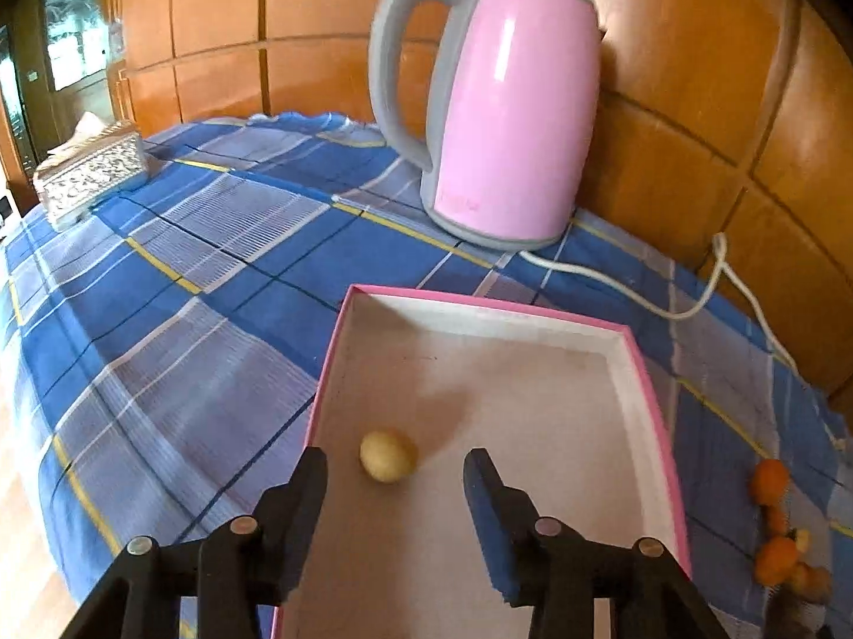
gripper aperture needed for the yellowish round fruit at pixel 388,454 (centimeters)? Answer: 2.6 centimetres
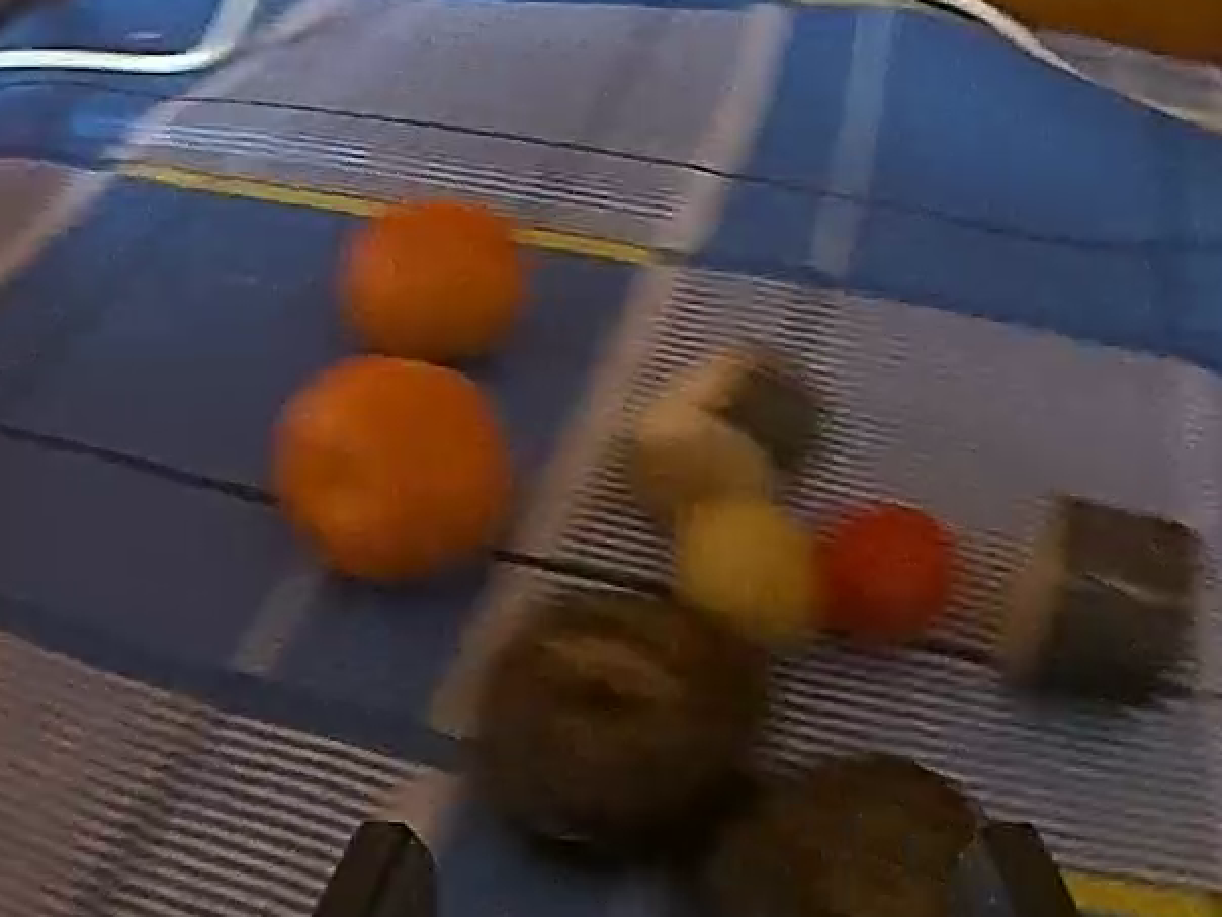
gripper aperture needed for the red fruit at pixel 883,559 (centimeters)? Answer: 2.3 centimetres
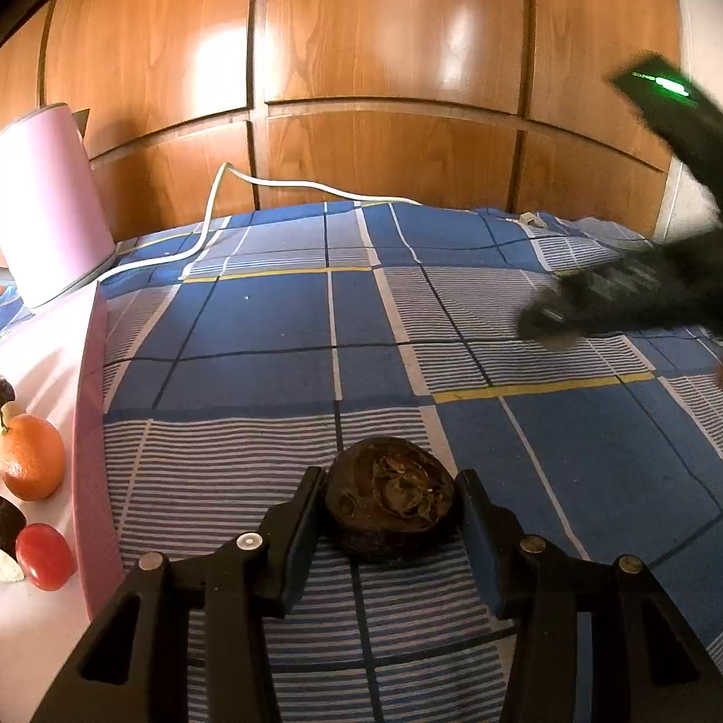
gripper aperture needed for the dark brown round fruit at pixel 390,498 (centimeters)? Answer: 4.0 centimetres
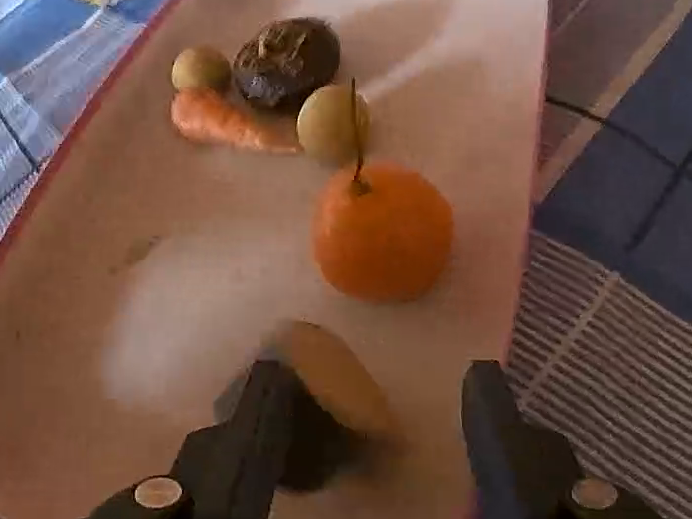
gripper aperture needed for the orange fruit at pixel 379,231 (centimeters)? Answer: 3.8 centimetres
